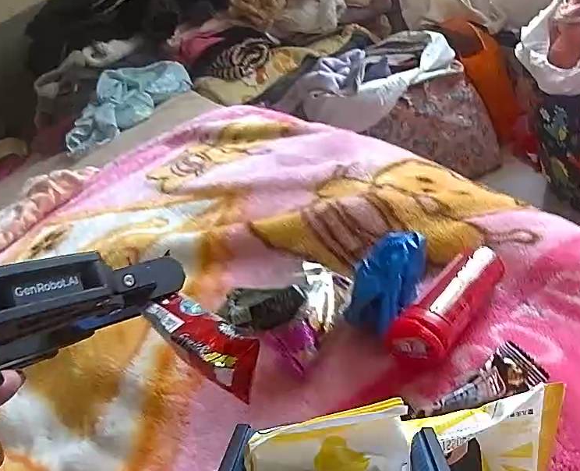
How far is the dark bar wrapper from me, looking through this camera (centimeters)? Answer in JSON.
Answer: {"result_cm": 20.9}
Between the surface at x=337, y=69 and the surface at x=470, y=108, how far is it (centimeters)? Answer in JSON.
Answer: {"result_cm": 41.5}
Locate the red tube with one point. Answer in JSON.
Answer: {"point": [447, 305]}
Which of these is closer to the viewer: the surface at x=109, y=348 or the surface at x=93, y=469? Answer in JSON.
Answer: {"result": "surface at x=93, y=469"}
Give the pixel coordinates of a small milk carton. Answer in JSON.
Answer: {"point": null}
